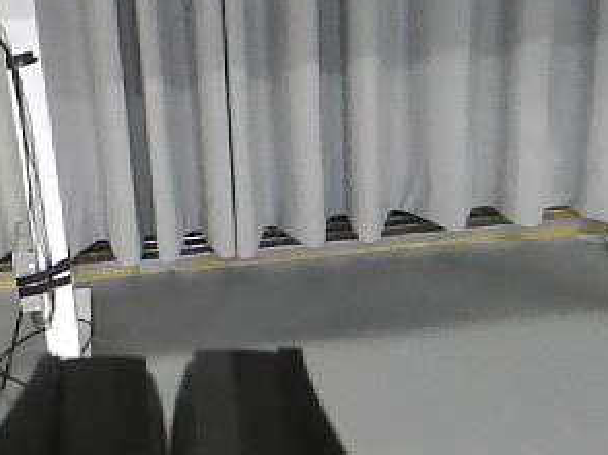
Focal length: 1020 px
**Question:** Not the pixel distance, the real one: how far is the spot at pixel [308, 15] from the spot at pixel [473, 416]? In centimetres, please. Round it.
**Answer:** Approx. 72 centimeters.

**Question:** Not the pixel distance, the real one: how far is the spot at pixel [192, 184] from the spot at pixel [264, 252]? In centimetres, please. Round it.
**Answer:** Approx. 20 centimeters.

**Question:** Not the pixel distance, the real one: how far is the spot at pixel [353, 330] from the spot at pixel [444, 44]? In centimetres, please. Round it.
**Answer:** Approx. 54 centimeters.

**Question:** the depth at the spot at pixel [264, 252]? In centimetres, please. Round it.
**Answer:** Approx. 199 centimeters.

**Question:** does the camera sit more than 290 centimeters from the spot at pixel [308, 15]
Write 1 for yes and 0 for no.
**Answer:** 0

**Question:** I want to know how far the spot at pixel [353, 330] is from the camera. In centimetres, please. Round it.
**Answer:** Approx. 180 centimeters.

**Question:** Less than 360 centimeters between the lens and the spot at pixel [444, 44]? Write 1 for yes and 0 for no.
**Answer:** 1

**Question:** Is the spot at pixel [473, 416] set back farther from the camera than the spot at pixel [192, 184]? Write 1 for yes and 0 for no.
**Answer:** 0

